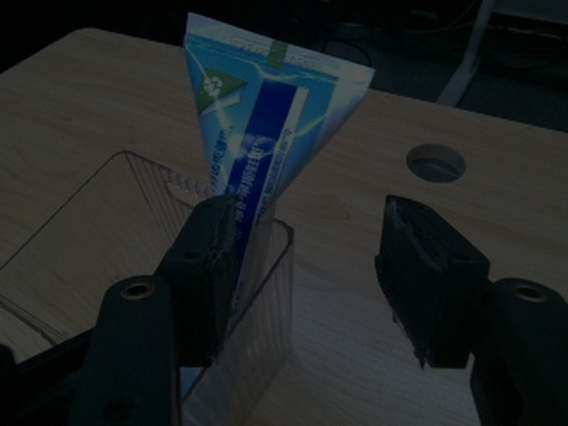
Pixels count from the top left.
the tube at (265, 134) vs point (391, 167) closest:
tube at (265, 134)
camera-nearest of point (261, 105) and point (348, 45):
point (261, 105)
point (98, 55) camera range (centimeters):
50.6
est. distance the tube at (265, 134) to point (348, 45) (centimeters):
176.8
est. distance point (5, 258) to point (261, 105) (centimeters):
29.6
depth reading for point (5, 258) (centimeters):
30.6
